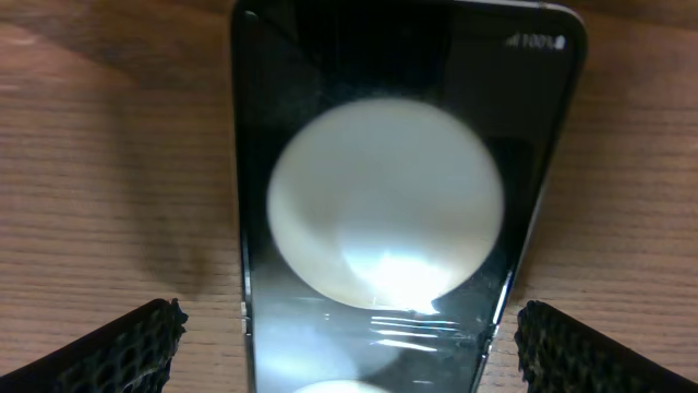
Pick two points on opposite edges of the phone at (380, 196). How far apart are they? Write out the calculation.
Physical size ≈ 7.2 cm
Edges: (239, 196), (539, 196)
Size in pixels = 539 - 239 = 300 px
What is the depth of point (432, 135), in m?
0.077
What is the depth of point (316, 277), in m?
0.092
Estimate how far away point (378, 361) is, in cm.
10.3
